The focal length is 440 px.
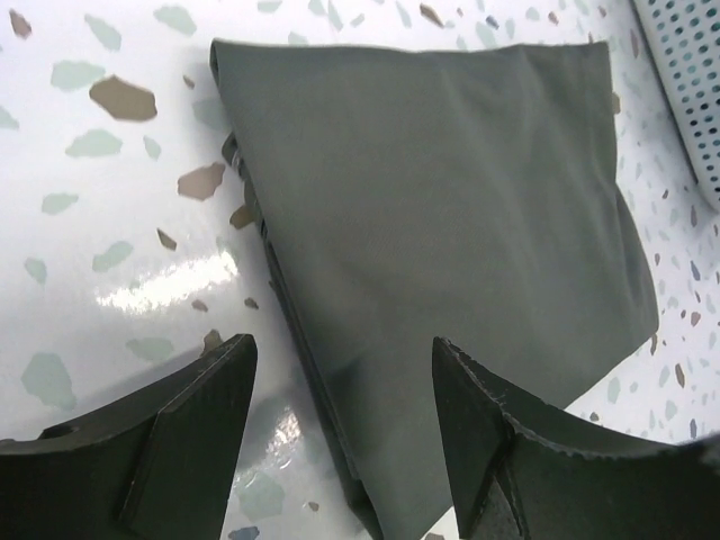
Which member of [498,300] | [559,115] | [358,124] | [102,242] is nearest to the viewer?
[102,242]

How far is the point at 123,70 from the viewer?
0.518ft

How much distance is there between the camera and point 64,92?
0.483ft

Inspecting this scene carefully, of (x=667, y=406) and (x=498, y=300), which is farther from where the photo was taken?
(x=667, y=406)

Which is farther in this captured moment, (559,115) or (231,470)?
(559,115)

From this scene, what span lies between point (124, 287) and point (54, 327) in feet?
0.077

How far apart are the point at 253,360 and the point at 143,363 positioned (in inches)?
1.56

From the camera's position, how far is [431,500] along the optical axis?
0.615 feet

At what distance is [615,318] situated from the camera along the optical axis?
29.4cm

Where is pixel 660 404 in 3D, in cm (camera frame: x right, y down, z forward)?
(22.7, 10.1, 33.5)

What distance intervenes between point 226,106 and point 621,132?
32.6 cm

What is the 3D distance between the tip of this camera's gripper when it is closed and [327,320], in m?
0.025

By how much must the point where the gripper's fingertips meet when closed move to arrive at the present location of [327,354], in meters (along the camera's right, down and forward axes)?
(-0.007, 0.007, 0.022)

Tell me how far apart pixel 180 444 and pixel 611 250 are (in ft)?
0.968

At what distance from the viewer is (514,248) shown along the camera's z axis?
0.240m

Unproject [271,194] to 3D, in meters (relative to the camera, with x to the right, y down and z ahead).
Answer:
(-0.036, -0.030, 0.164)

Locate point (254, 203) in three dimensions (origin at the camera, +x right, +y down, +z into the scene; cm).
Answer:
(-4.5, -2.8, 17.6)

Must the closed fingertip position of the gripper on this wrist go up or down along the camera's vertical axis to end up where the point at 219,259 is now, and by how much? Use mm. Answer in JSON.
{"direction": "up", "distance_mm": 30}

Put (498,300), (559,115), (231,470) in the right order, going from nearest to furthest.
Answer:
(231,470)
(498,300)
(559,115)

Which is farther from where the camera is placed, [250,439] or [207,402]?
[250,439]

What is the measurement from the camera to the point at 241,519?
0.529ft

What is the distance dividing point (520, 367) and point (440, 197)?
0.099 m

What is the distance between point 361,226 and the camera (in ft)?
0.616

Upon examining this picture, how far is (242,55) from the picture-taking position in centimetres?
16.5

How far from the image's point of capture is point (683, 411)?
1.157ft

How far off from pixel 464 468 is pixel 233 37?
18.3 centimetres

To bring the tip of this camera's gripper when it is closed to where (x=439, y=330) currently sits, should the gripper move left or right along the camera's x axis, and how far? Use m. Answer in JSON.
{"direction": "right", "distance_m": 0.042}
